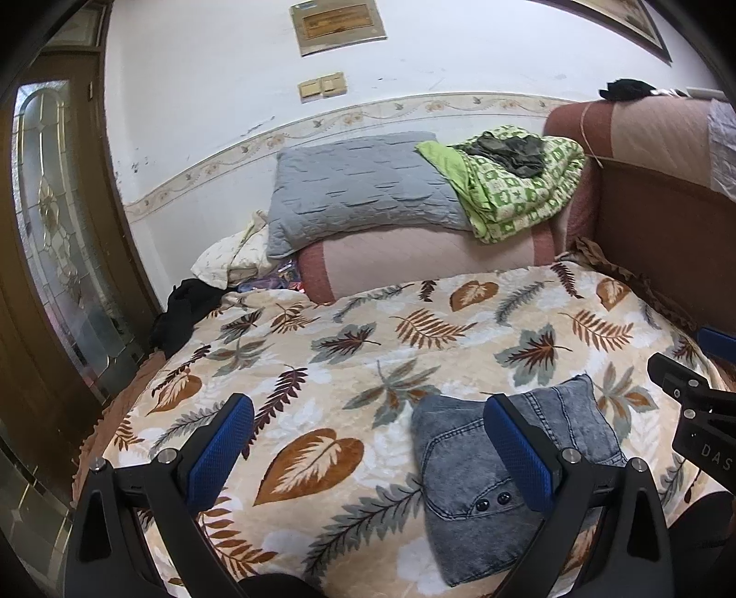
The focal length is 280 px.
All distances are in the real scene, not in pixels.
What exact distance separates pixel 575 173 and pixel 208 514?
115.9 cm

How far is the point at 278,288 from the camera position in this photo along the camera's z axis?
0.846 m

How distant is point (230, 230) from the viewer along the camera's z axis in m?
1.051

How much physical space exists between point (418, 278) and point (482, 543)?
69.4 centimetres

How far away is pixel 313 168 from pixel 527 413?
86.0 centimetres

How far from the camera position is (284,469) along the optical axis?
1.126 feet

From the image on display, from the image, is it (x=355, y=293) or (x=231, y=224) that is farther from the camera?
(x=231, y=224)

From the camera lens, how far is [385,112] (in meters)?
0.823

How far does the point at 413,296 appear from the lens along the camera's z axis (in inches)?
28.79

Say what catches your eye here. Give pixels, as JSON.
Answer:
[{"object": "pants", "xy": [515, 483]}]

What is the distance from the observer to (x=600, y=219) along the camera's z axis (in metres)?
0.648

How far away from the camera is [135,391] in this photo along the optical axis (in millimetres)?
553

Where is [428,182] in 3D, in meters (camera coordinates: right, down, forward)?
(0.167, -0.368, 0.703)

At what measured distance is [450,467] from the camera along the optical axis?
0.269 meters

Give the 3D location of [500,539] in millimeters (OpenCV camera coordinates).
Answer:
(127, 213, 183)

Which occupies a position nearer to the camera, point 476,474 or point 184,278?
point 476,474

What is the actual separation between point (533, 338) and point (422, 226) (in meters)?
0.441

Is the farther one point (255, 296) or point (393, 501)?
point (255, 296)
